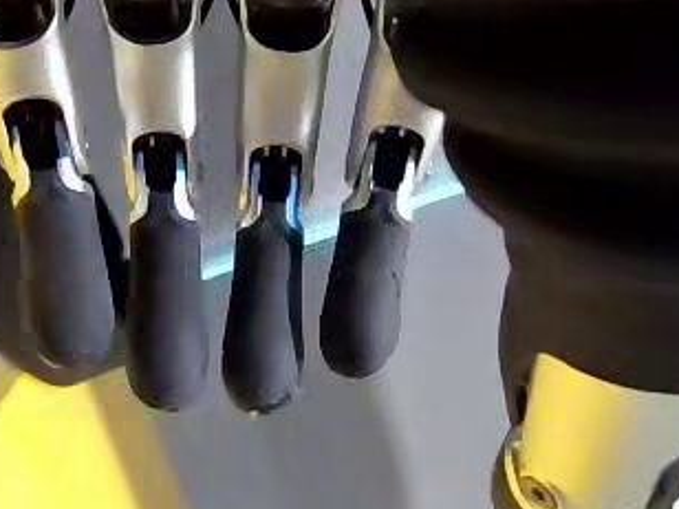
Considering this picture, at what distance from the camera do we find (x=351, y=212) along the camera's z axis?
136mm

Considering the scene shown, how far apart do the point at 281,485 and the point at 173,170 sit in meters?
0.712

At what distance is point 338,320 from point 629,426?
0.195ft

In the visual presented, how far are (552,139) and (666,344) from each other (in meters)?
0.031

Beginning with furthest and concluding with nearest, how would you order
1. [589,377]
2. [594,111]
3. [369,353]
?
[369,353], [589,377], [594,111]

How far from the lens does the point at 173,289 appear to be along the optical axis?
13.4 cm

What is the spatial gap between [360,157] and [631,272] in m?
0.072

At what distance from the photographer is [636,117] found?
0.192 ft

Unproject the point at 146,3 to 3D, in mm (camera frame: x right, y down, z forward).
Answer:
(-34, -44, 115)

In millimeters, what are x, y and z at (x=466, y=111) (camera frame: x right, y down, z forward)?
(13, -15, 70)

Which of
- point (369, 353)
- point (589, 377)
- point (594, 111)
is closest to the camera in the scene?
point (594, 111)

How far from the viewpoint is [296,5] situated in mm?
113

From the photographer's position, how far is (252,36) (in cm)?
12.0

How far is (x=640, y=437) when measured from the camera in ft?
0.313

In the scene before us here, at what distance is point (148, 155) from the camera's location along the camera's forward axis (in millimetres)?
137

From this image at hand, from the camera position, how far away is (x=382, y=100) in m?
0.131

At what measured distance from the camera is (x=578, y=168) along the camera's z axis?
2.60 inches

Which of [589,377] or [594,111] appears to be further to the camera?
[589,377]

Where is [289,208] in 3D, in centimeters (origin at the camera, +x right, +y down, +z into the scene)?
(-1.1, -1.0, 14.0)

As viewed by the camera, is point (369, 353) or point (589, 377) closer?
point (589, 377)

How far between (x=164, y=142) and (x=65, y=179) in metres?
0.024
